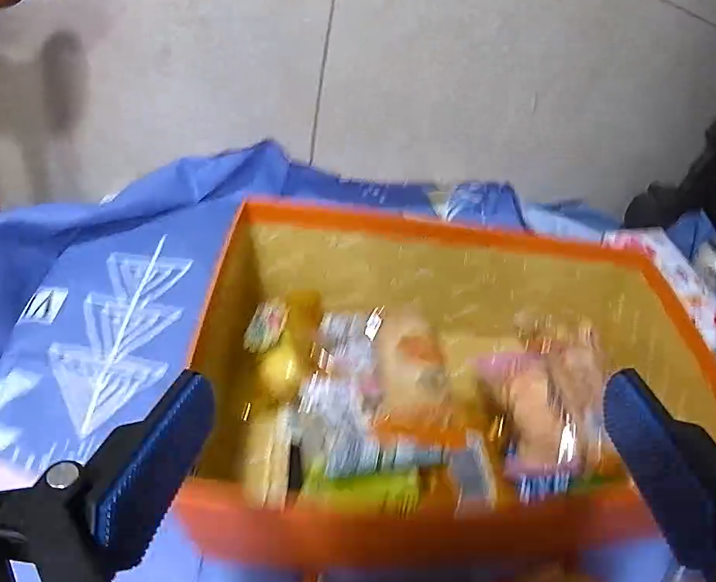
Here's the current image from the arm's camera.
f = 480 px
What's the z-distance of the surface at x=615, y=78 from the camera in millimetres? Answer in a sentence.
In camera coordinates, the surface at x=615, y=78 has a depth of 449 mm.
Point to an orange box, then give the depth in millimetres.
x=643, y=313, 348 mm
Which is the far one, the surface at x=209, y=364 or the surface at x=289, y=416? Answer in a sentence.
As for the surface at x=209, y=364 and the surface at x=289, y=416, the farther away is the surface at x=289, y=416.
